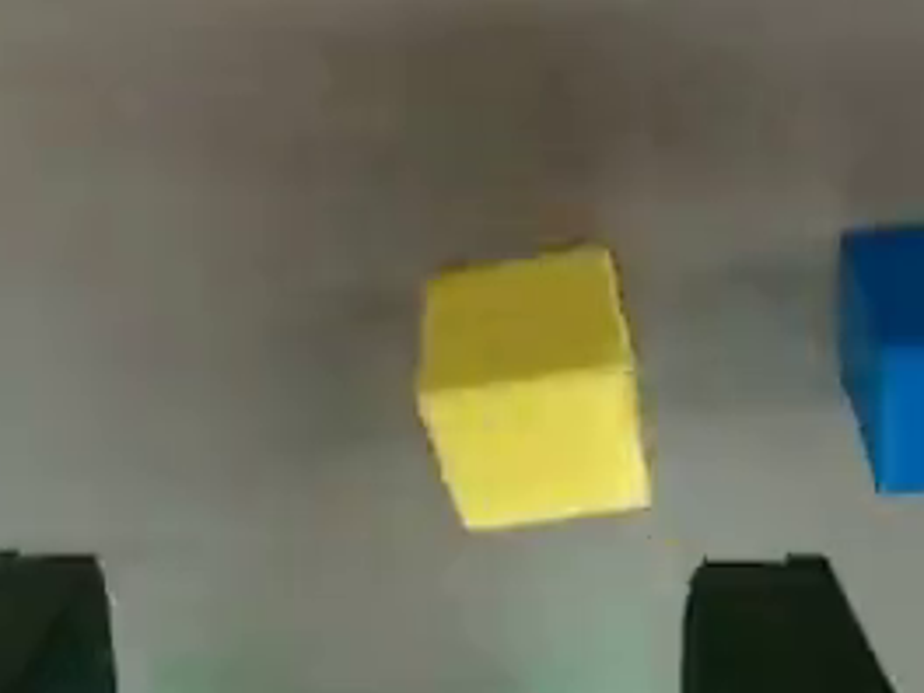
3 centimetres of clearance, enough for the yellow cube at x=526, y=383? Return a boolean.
False
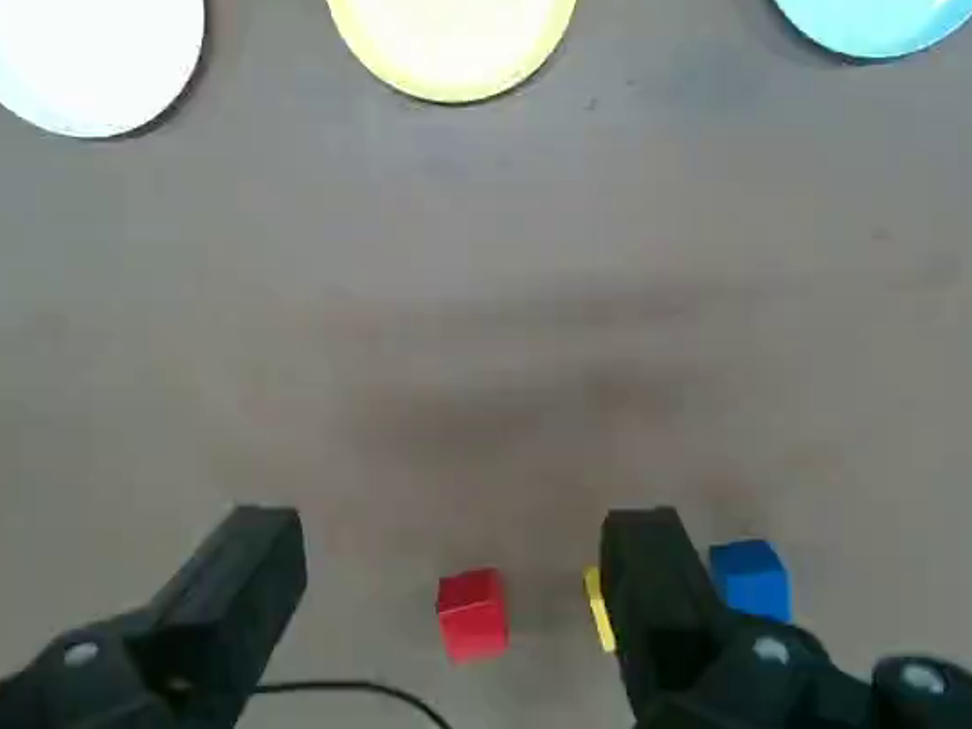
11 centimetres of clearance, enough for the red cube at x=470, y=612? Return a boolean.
True
